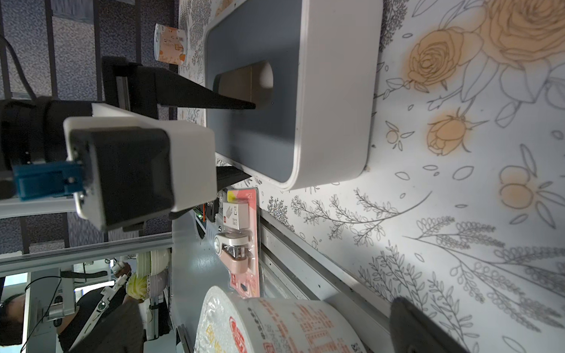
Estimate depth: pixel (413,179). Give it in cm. Around 15.3 cm
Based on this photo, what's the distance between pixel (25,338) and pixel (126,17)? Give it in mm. Around 852 mm
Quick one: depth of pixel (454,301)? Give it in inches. Around 5.5 in
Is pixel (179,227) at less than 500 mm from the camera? No
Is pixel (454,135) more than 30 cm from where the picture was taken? No
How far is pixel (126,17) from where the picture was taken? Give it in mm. Around 608 mm
